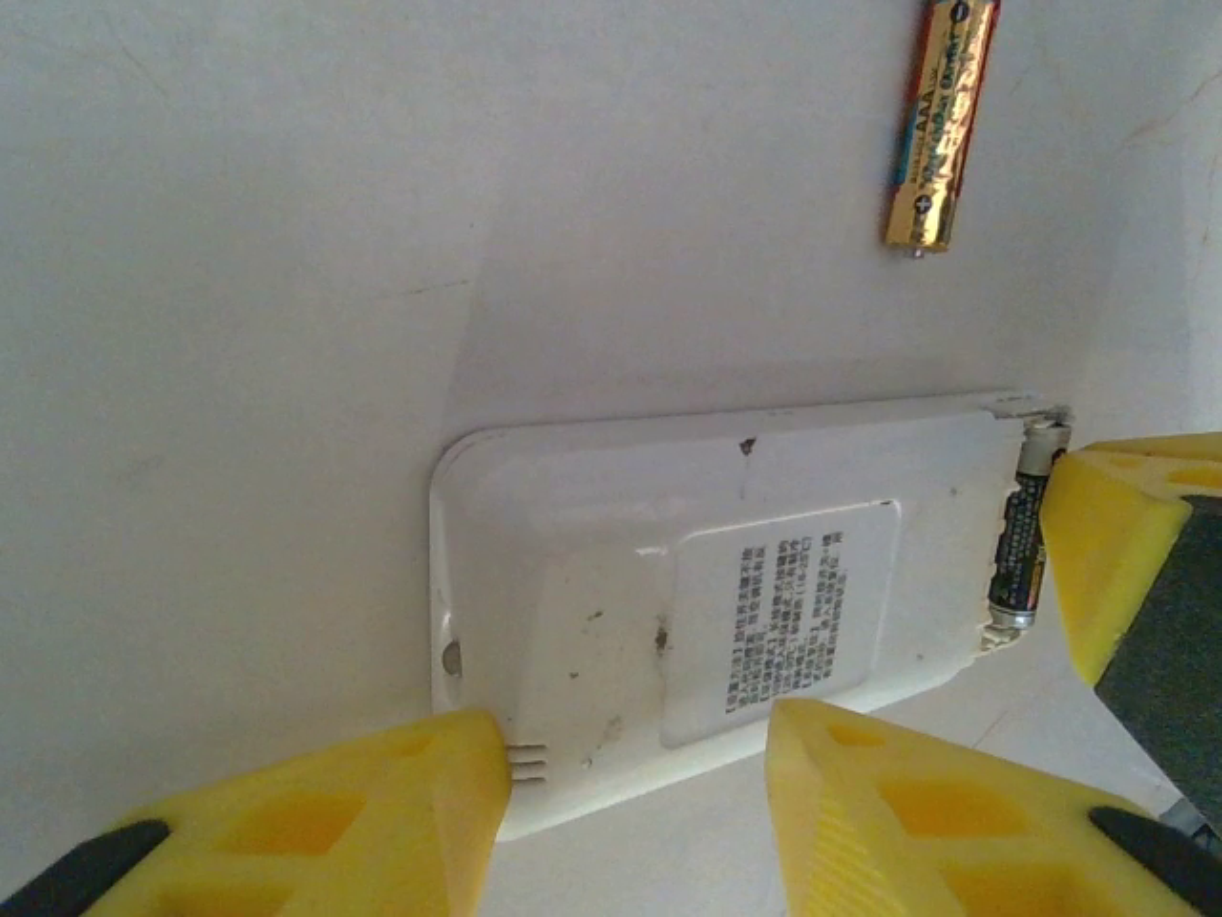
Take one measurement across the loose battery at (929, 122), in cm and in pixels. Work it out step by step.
True span ≈ 1.0 cm
Endpoints: (904, 117), (973, 132)
Apparent span = √((973 − 904)² + (132 − 117)²) = 71 px
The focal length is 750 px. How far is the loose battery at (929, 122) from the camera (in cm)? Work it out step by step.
Distance from the camera = focal length × true span ÷ apparent span = 750 × 1.0 ÷ 71 = 10.6 cm
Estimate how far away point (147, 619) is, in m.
0.08
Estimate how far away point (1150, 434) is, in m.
0.18
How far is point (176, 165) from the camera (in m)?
0.07
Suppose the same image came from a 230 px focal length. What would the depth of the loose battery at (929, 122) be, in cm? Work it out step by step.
Distance from the camera = focal length × true span ÷ apparent span = 230 × 1.0 ÷ 71 = 3.2 cm
